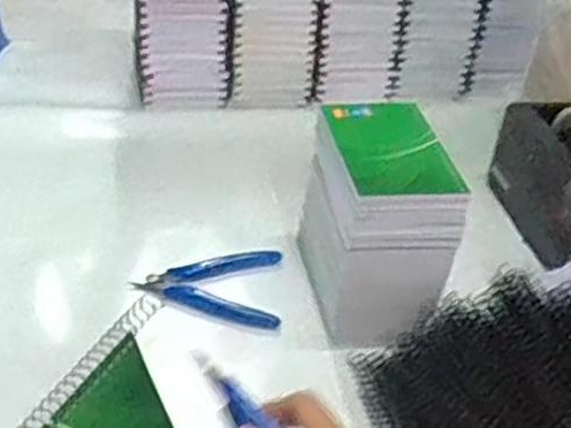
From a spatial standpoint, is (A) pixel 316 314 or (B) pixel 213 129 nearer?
(A) pixel 316 314

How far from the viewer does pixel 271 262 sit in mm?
665

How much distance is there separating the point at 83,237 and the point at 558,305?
0.38 m

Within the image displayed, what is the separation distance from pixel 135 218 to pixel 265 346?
7.50 inches

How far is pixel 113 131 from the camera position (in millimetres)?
803

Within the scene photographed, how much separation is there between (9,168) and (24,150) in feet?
0.11

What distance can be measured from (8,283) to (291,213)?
246 millimetres

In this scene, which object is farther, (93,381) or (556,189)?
(556,189)

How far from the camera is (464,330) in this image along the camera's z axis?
0.55 metres

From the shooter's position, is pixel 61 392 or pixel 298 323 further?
pixel 298 323

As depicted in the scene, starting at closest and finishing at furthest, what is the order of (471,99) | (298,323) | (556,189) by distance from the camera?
1. (298,323)
2. (556,189)
3. (471,99)

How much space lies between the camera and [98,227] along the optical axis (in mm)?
695

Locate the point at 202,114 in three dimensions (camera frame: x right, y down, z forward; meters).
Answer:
(-0.088, -0.106, 0.855)

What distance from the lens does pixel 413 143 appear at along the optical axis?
0.59 meters

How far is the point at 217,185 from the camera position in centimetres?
76.6

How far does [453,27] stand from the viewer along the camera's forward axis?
883 millimetres

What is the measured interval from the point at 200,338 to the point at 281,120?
1.098ft

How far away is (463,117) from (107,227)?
429mm

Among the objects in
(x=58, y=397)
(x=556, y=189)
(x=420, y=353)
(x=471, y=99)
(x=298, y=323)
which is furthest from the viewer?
(x=471, y=99)

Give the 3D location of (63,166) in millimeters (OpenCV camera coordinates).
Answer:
(-207, -45, 754)

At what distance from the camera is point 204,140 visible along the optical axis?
2.699ft

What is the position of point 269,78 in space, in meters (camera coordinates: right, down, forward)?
(-0.017, -0.145, 0.861)

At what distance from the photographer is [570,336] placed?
1.753 feet
